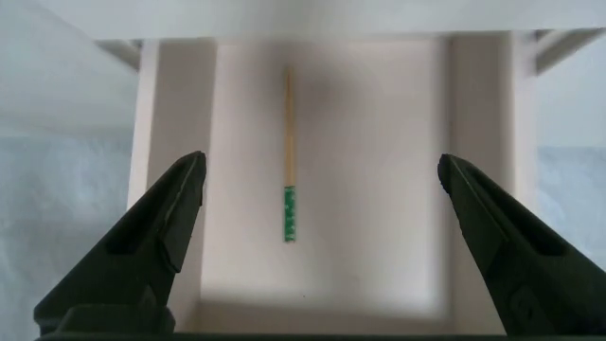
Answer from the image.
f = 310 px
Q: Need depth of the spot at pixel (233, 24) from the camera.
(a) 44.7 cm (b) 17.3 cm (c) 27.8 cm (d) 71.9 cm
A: (c)
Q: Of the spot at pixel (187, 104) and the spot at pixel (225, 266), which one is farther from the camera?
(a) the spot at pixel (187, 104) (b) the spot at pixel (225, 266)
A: (b)
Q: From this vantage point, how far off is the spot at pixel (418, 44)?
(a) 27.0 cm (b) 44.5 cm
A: (b)
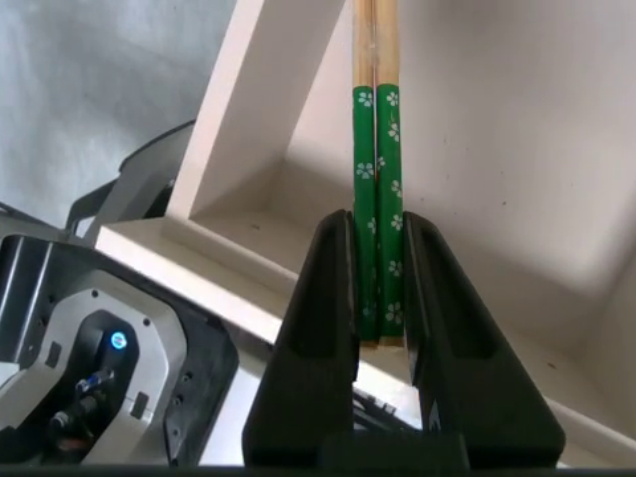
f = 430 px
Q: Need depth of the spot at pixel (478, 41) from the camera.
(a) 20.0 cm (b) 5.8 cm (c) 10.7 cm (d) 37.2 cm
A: (d)
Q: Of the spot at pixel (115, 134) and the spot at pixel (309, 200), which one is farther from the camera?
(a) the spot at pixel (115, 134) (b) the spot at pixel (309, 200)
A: (a)
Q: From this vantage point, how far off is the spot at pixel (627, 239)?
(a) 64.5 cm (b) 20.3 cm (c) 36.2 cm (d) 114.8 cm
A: (c)
